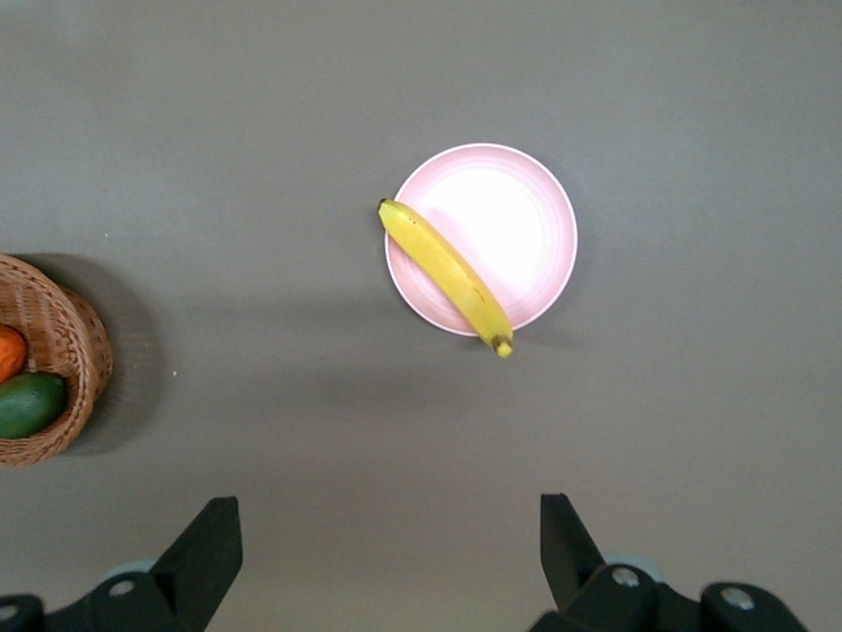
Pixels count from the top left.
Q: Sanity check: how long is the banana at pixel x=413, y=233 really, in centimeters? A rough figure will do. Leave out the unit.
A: 19
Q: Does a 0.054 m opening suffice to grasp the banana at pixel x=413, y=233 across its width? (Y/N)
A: Y
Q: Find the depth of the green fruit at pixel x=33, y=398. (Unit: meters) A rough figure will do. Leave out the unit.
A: 0.56
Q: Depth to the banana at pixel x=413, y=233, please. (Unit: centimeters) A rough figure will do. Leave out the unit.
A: 50
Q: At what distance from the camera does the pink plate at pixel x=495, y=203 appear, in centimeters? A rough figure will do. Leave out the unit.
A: 53
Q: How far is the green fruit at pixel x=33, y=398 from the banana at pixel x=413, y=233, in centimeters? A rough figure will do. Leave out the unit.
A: 46
